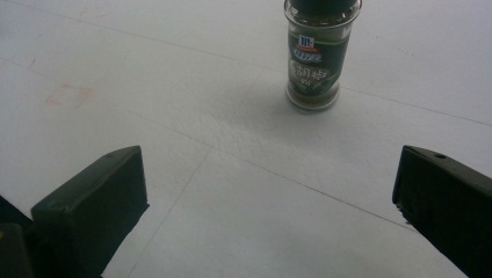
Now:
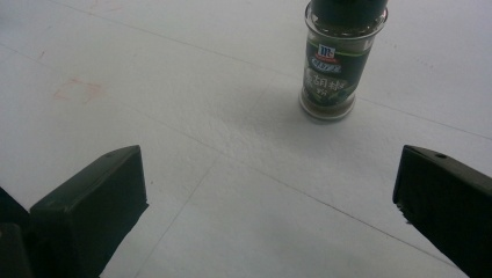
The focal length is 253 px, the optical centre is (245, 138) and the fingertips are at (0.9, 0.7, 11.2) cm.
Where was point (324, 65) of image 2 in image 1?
[305, 55]
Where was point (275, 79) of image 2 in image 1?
[262, 74]
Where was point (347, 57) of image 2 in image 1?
[326, 46]
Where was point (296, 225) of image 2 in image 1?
[287, 212]
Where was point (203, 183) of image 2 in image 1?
[195, 177]
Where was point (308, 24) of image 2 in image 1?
[287, 17]
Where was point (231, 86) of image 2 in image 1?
[220, 82]
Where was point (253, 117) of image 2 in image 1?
[242, 111]
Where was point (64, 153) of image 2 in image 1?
[58, 156]
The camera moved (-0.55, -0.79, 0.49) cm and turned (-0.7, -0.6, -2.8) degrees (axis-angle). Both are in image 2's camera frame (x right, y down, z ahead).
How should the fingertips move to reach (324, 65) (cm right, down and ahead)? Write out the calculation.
Same point in image 1: (305, 55)
Lens distortion: small
With the camera's turn undone = (305, 55) rotated by (0.7, 0.6, 2.8) degrees = (312, 54)
Shift in x = 312 - 324 = -12 px
Pixels from centre = 312 - 245 = 67 px
Depth = (focal length * move right - pixels from centre * move ahead) / shift = (253 * (-0.55) - 67 * 0.49) / (-12) = (-139.15 - 32.83) / (-12) = -171.98 / (-12) = 14.3 cm
Right of the camera = (x - centre x) * depth / focal length = (324 - 245) * 14.3 / 253 = 4.5 cm
Down from the camera = (y - centre y) * depth / focal length = (65 - 138) * 14.3 / 253 = -4.1 cm
From the fingertips = (right, down, depth) - fingertips = (4.5, -4.1, 14.3) - (0.9, 0.7, 11.2) = (3.6, -4.8, 3.1) cm
Between the fingers? no
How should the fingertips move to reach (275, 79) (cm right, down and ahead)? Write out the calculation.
Same point in image 1: (262, 74)
Lens distortion: small
With the camera's turn undone = (262, 74) rotated by (0.7, 0.6, 2.8) degrees = (268, 72)
Shift in x = 268 - 275 = -7 px, too small to triangulate
Depth by eye ≈ 22.5 cm
Right of the camera = (x - centre x) * depth / focal length = (275 - 245) * 22.5 / 253 = 2.7 cm
Down from the camera = (y - centre y) * depth / focal length = (79 - 138) * 22.5 / 253 = -5.2 cm
From the fingertips = (right, down, depth) - fingertips = (2.7, -5.2, 22.5) - (0.9, 0.7, 11.2) = (1.8, -5.9, 11.3) cm
Between the fingers? no
